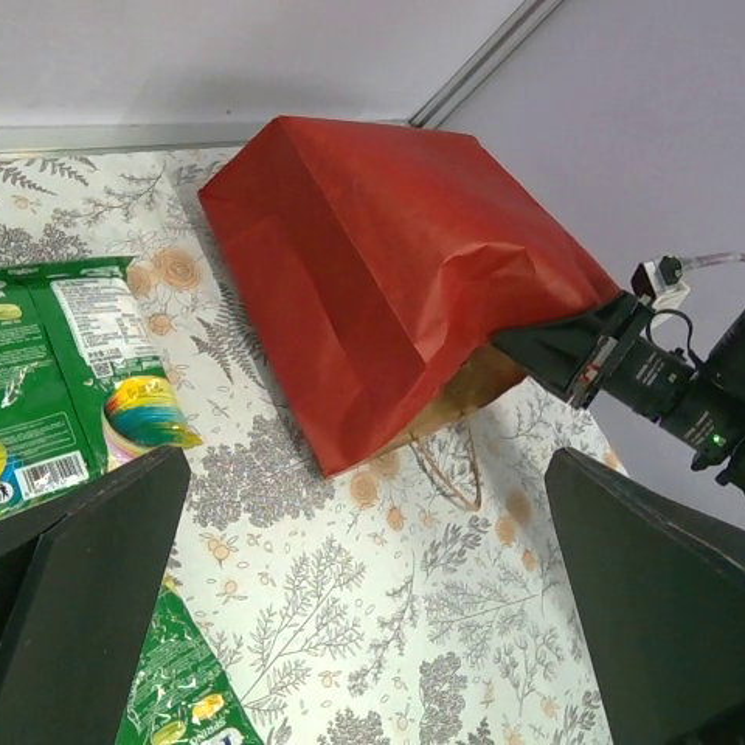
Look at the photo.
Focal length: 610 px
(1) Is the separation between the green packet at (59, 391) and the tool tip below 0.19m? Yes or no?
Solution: No
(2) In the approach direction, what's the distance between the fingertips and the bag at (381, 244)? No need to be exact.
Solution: Still 0.29m.
